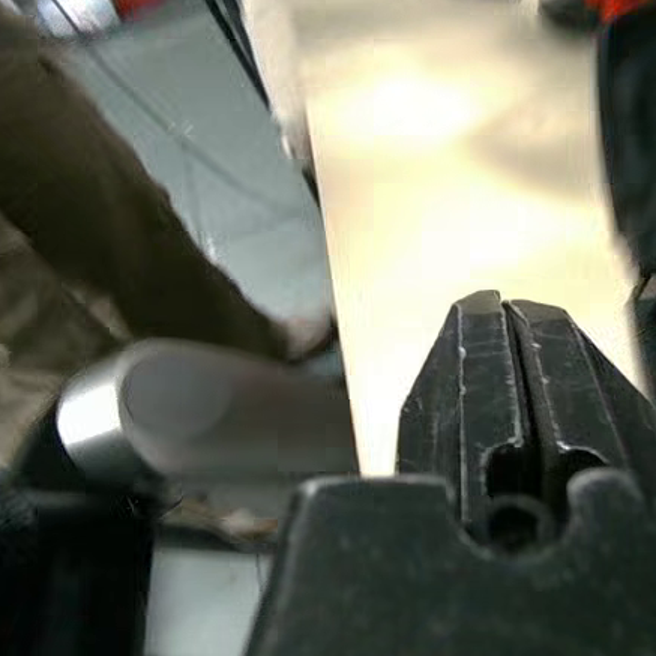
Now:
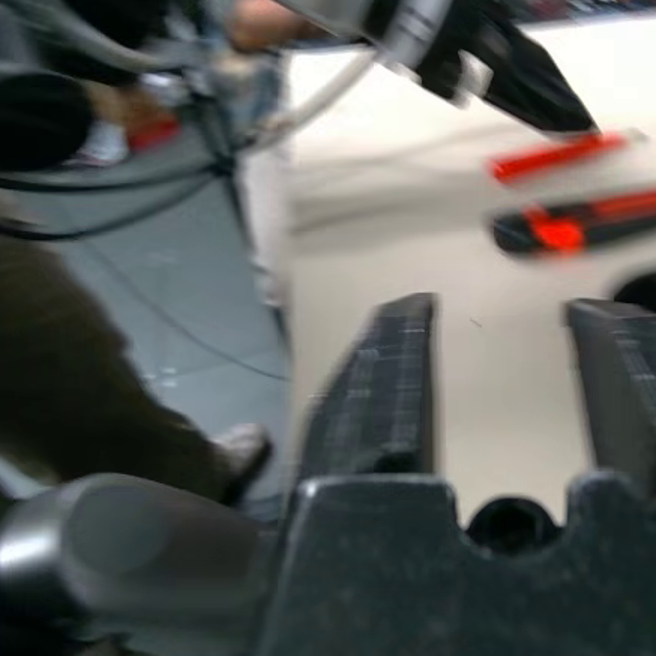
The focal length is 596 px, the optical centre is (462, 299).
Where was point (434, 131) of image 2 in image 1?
out of view
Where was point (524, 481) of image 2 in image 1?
hidden
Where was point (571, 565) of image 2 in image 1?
on the gripper
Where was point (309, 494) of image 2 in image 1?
on the gripper
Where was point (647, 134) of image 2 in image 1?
out of view
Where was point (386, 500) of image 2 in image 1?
on the gripper
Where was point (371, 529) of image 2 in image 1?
on the gripper
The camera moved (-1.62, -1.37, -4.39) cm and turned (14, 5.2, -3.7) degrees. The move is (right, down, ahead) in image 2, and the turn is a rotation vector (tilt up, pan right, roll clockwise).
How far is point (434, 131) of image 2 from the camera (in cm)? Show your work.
Match in image 1: out of view, so can't triangulate
Depth by eye ≈ 43.1 cm
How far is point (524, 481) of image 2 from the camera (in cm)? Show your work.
Match in image 1: hidden, so can't triangulate
Depth by eye ≈ 21.8 cm
